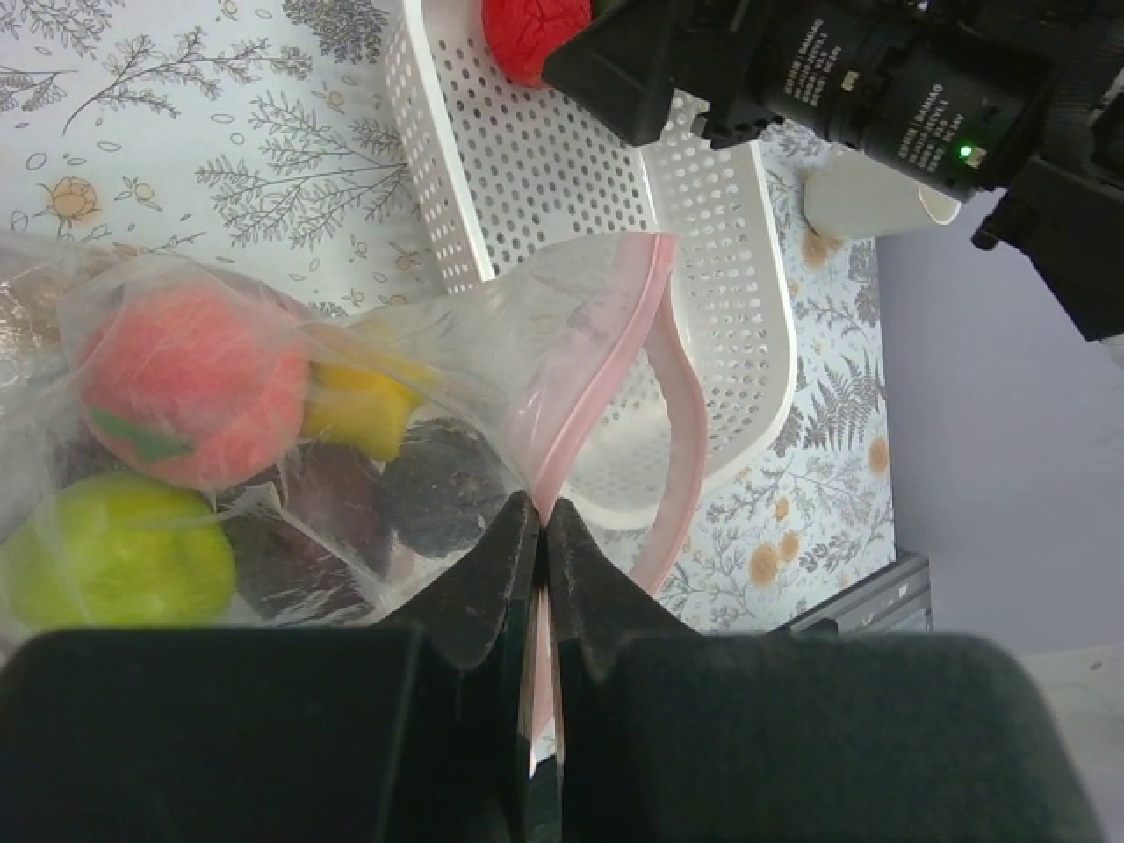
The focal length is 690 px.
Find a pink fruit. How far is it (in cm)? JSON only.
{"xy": [194, 378], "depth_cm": 22.7}
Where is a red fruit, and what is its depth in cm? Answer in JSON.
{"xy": [524, 30], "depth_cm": 39.2}
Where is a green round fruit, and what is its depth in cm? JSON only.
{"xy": [123, 552], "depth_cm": 23.4}
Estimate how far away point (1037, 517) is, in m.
0.695
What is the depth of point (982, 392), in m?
0.709
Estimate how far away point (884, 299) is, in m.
0.763
